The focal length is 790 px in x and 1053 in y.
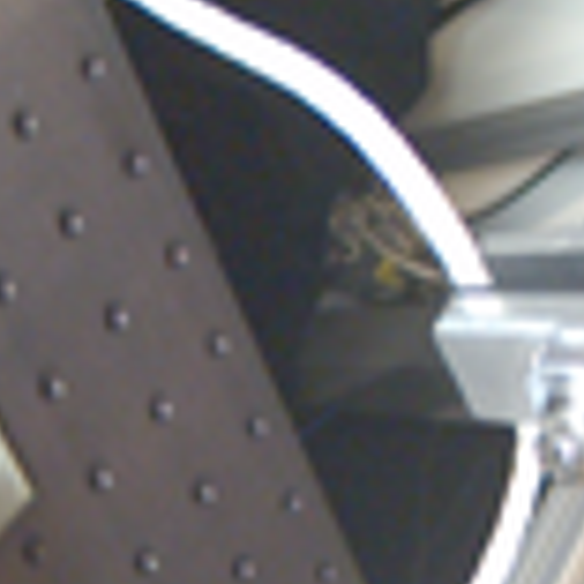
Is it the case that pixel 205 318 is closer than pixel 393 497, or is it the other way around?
pixel 205 318

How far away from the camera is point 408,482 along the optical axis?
84.9 cm

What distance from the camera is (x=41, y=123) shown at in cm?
21.2

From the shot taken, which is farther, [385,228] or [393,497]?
[385,228]

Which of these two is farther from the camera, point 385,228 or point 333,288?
point 385,228

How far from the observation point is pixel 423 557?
2.425 feet

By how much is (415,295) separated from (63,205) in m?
0.968

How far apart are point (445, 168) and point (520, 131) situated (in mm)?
150

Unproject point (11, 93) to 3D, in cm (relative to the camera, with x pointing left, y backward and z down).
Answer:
(7.8, -20.7, -4.2)

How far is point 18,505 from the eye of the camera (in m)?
0.202

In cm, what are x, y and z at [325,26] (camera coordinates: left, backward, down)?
(-3.5, -80.5, -20.9)

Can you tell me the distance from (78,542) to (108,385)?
3.5 centimetres

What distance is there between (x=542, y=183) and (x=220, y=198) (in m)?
0.472

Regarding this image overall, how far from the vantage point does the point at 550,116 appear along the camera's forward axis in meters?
0.916

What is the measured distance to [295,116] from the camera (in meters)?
0.854

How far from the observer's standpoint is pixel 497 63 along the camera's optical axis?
1019 millimetres

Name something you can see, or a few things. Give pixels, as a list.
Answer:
- cable (303,78)

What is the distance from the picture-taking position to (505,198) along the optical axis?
3.704ft
